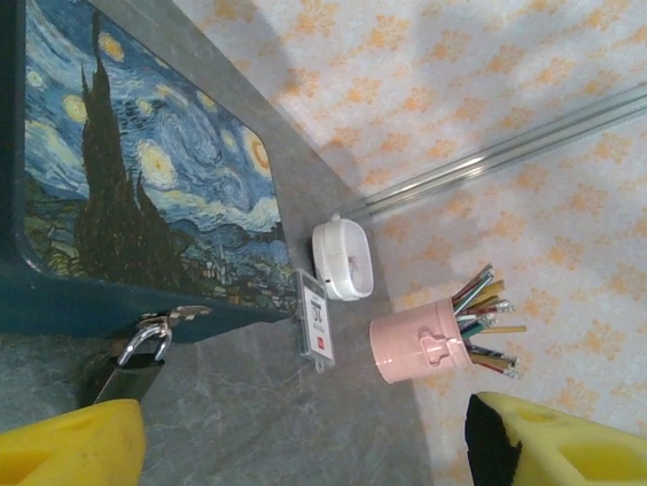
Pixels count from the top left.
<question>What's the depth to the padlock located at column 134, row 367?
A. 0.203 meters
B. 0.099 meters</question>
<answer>A.</answer>
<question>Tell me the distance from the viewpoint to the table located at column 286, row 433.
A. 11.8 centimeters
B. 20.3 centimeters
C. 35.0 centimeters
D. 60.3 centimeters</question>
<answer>C.</answer>
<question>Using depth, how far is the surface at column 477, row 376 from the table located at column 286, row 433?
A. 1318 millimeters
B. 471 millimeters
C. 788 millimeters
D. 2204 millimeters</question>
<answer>B.</answer>
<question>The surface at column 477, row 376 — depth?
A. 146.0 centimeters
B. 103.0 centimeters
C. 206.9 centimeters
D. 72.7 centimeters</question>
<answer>D.</answer>
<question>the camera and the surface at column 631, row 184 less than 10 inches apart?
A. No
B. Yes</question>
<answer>A.</answer>
